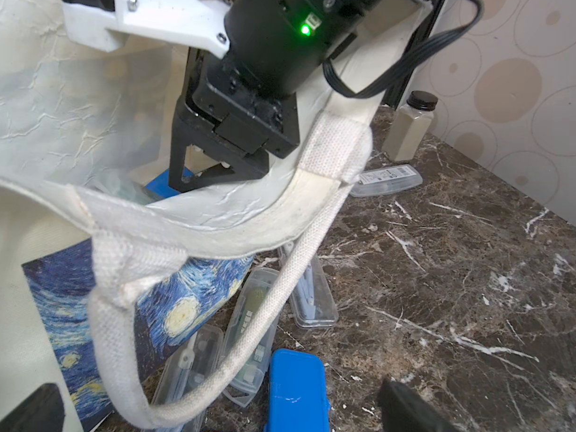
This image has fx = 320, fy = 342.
1. Check whether the distance from the camera to the spot at [51, 152] exceeds 4.8 in. (yes/no)
yes
2. how far is the spot at [179, 368] from the spot at [43, 32] in real life
Estimated: 10.6 in.
3. How far from the camera would you say the spot at [309, 199] is?
7.7 in.
4. In this image, which is closer: the spot at [346, 314] or the spot at [43, 32]?
The nearer one is the spot at [43, 32].
5. How far does the camera sit from the spot at [179, 368]?
It's about 10.8 in away.
6. Need the closer of the spot at [257, 125] and the spot at [334, 199] to the camera.
The spot at [257, 125].
